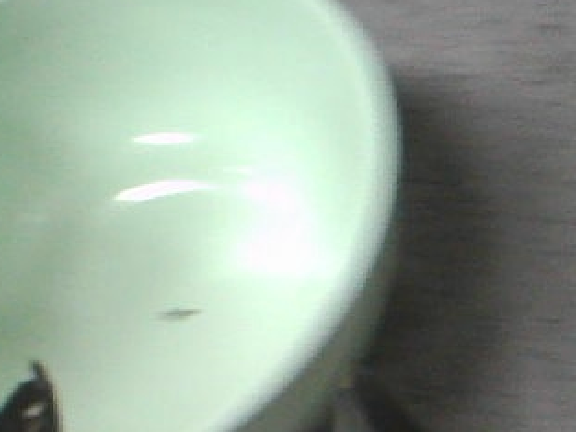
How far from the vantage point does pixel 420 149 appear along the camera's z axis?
35.0 cm

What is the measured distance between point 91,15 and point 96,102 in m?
0.035

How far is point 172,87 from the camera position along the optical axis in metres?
0.335

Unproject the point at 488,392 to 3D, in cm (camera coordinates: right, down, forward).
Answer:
(6.1, 5.4, 28.9)

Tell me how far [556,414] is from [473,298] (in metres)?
0.046

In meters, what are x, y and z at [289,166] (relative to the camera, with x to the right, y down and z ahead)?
(0.001, -0.018, 0.326)

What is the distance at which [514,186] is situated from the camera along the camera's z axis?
1.082ft

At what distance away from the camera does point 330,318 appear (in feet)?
0.694

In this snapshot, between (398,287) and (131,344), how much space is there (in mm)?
96

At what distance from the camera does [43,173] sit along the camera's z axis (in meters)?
0.342

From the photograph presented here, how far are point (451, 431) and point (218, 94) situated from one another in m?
0.141

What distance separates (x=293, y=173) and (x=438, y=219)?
54 millimetres

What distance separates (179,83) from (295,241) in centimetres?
7.3

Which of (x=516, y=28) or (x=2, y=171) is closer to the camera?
(x=2, y=171)

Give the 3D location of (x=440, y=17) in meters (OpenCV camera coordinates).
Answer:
(0.064, -0.084, 0.388)

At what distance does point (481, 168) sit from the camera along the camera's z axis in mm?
338

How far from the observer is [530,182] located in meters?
0.329

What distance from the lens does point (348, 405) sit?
0.104 meters

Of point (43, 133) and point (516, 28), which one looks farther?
point (516, 28)

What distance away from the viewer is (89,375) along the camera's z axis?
317 millimetres
